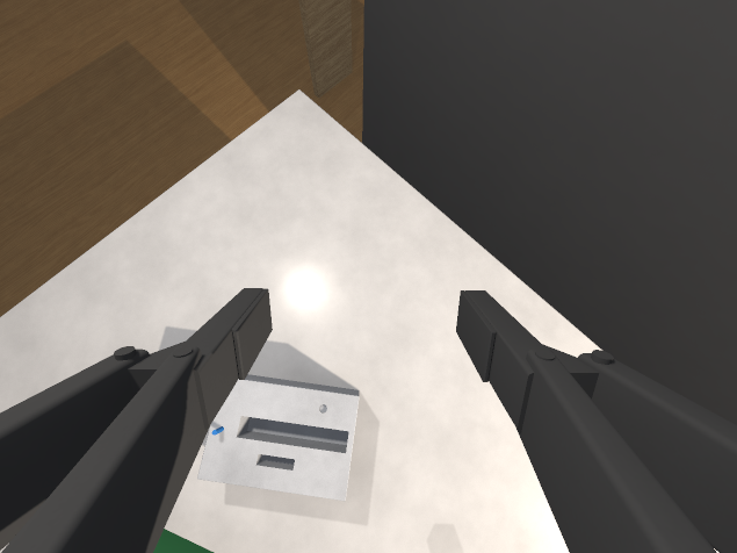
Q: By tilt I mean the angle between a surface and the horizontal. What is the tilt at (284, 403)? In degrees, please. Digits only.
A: 0
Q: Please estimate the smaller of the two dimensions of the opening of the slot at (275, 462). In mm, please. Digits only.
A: 10
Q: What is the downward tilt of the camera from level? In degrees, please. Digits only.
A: 75
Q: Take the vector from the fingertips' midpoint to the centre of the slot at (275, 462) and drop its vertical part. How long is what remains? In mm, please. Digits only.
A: 145
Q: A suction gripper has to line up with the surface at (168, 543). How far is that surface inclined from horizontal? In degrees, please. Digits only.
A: 90
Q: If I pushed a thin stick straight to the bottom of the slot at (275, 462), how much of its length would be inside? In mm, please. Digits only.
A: 16
